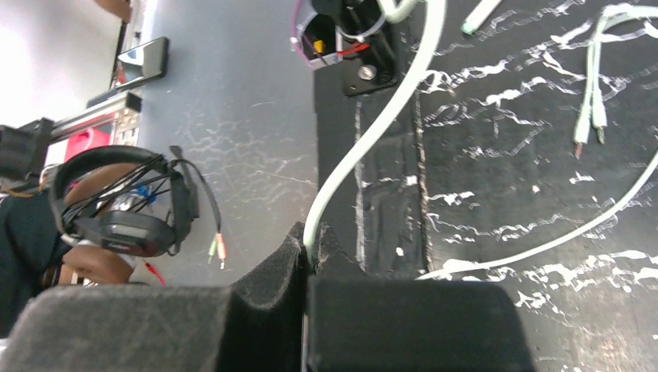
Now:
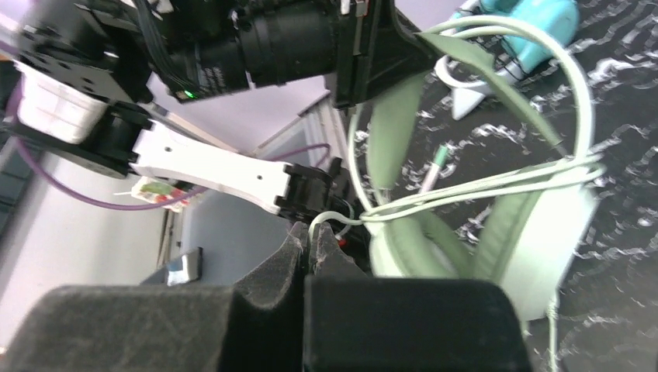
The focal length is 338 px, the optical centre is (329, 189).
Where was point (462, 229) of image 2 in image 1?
[537, 48]
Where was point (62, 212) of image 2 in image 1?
out of view
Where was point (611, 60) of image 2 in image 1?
out of view
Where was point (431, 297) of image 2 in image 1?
on the gripper
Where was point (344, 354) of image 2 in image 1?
on the gripper
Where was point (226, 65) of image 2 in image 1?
moved
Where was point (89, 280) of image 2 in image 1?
[24, 83]
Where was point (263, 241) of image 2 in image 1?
[252, 40]
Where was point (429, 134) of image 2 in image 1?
out of view
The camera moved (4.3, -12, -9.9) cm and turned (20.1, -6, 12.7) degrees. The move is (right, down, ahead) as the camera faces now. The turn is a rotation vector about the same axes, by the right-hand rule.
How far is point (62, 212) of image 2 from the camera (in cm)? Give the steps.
Match in image 1: out of view, so can't triangulate
Depth by eye ~ 199.8 cm
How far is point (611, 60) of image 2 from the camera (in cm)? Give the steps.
Match in image 1: out of view, so can't triangulate
Depth by eye ~ 40.7 cm
